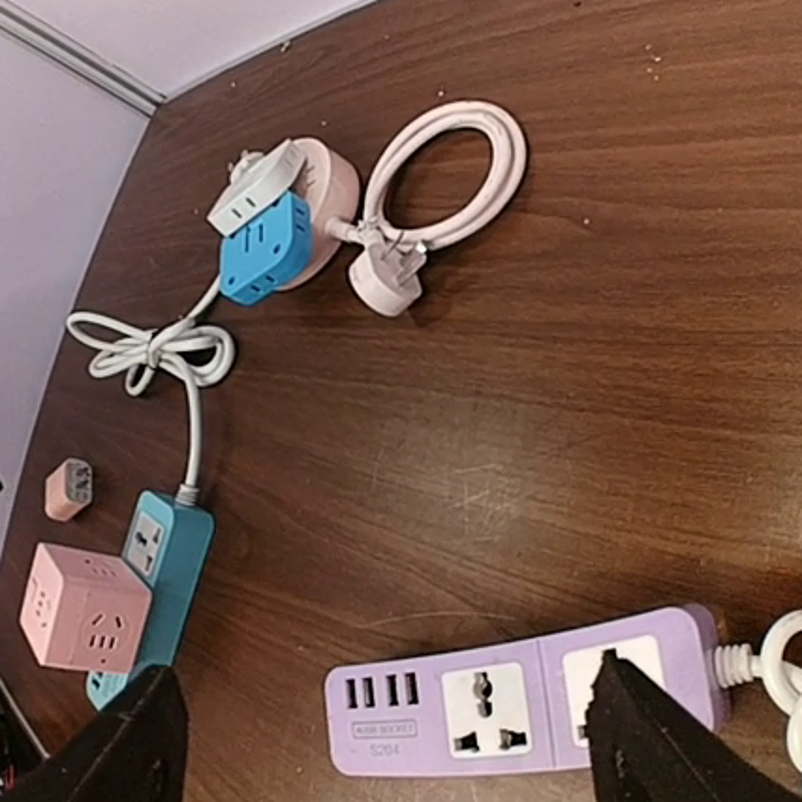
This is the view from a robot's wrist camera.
Sorting the purple socket strip and the blue plug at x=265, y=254 by pixel row counted from the top, largest first, which ends up first in the list: the blue plug or the purple socket strip? Answer: the purple socket strip
To crop away whatever lies beyond the purple socket strip, on the side opposite the blue plug, which edge of the image would you trim, left or right? Answer: right
If a crop box centered on the purple socket strip were slid until it was centered on the blue plug, would it slide right or left? Answer: left
